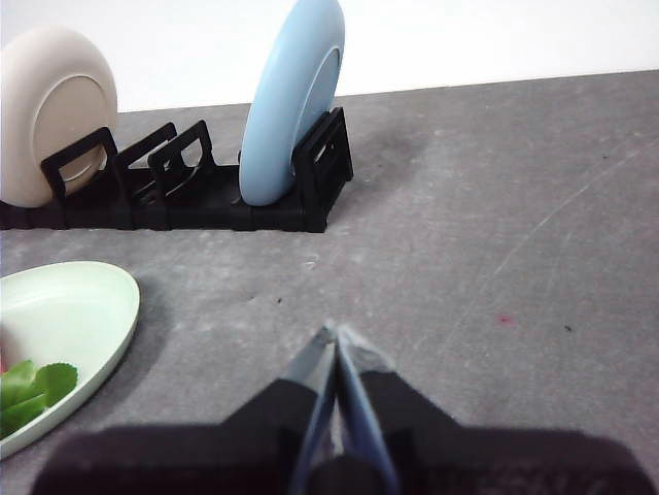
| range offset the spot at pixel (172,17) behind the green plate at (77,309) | 39.4 cm. |
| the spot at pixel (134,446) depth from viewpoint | 5.4 cm. |
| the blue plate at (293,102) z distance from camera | 35.0 cm. |
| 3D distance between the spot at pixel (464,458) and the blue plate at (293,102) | 32.8 cm. |
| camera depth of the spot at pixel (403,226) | 40.9 cm. |
